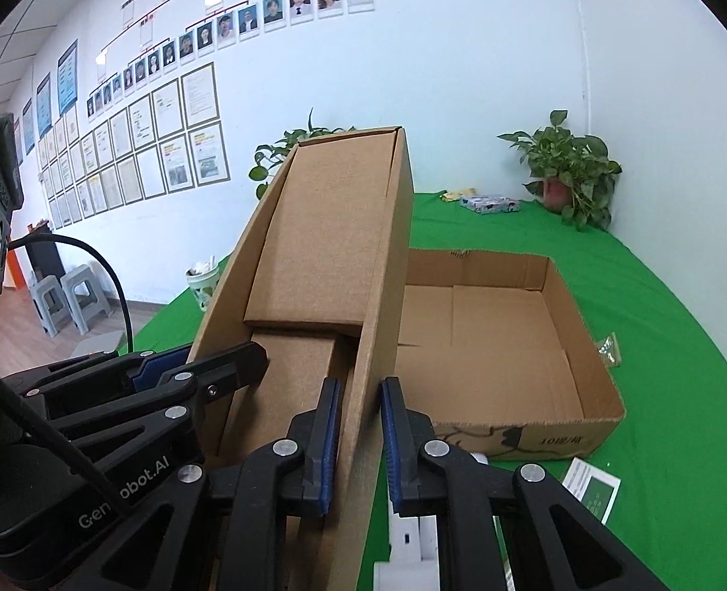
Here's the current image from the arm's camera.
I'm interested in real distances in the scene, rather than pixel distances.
- the spot at (544,416) / the spot at (166,270) distance: 2.819 m
- the spot at (293,378) / the spot at (475,135) distance: 1.462 m
- viewer distance to the spot at (196,232): 2.028 m
- distant one of the spot at (166,270), the spot at (544,416): The spot at (166,270)
- depth reading for the spot at (475,135): 1.250 m
- the spot at (293,378)/the spot at (464,74) closer to camera: The spot at (293,378)
